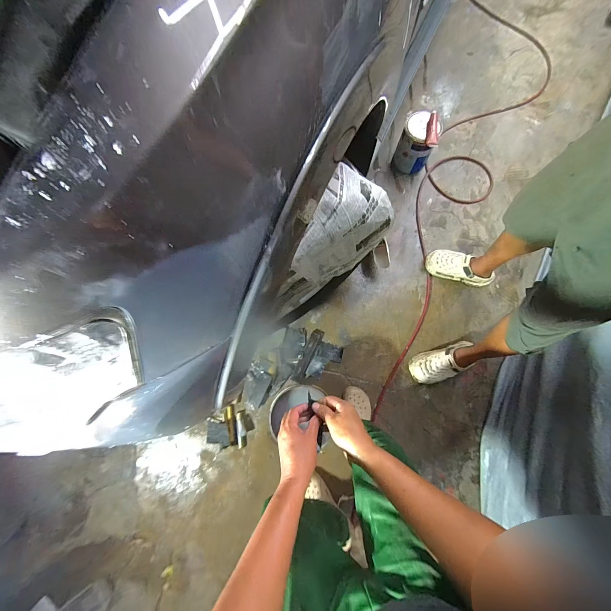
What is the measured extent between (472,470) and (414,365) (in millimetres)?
498

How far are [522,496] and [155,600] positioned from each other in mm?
1497

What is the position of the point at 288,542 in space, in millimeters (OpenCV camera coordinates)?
(-25, 341, 399)

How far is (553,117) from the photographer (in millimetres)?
1550

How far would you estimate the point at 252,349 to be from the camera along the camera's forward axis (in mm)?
1248

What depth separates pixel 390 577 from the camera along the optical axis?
0.47 meters

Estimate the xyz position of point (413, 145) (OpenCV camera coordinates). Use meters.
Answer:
(0.514, -0.759, 1.315)

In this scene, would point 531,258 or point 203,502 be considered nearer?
point 203,502

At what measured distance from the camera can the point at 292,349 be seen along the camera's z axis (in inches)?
49.45

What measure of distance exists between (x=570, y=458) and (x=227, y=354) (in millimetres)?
1039

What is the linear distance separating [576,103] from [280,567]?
2469 millimetres

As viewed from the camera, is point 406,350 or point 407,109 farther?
point 407,109

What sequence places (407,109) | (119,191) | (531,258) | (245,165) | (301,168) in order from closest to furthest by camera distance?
(119,191)
(245,165)
(301,168)
(531,258)
(407,109)

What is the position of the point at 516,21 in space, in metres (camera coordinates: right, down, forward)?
(1.319, -1.773, 1.734)

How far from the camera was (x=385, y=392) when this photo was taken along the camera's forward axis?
4.032 feet

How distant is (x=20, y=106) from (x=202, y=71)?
0.652ft

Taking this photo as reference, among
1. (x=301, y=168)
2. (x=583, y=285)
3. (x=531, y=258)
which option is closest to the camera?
(x=301, y=168)

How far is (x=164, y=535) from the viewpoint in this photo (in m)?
1.19

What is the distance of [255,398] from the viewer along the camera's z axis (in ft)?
4.06

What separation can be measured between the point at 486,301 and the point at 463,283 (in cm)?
14.0

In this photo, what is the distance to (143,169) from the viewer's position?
0.851ft

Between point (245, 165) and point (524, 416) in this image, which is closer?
point (245, 165)

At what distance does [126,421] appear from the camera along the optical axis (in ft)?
1.43
